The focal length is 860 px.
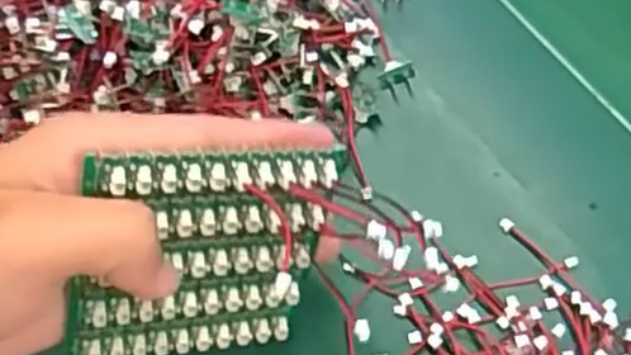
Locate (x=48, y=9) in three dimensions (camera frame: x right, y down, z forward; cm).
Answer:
(-11.1, -7.0, 36.2)

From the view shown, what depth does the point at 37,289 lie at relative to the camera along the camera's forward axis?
0.776 feet

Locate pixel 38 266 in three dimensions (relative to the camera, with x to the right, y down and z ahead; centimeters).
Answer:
(-7.4, 2.4, 23.2)

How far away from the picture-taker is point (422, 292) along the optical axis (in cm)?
33.2

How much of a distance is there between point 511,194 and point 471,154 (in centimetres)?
2.3

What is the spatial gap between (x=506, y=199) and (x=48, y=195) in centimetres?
18.0

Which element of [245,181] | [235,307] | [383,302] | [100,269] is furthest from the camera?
[383,302]

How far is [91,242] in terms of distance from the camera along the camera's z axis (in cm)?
23.4

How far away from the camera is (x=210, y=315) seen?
299 mm

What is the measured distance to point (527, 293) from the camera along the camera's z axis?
32.9 cm

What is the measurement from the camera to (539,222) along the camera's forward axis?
0.34 meters

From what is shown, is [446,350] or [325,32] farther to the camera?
[325,32]

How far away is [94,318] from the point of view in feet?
0.92

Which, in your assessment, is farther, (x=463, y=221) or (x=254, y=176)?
(x=463, y=221)

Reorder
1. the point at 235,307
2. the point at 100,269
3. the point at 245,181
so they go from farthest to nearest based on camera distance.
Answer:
the point at 235,307, the point at 245,181, the point at 100,269

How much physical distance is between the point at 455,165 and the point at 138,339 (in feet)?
0.46

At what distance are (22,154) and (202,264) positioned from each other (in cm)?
6.8

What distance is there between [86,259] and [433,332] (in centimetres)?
14.3

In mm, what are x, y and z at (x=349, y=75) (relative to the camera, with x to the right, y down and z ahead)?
(14, -44, 370)

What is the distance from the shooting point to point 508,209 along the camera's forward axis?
340 mm

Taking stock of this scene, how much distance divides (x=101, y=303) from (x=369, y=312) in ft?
0.35

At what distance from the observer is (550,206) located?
0.34 m
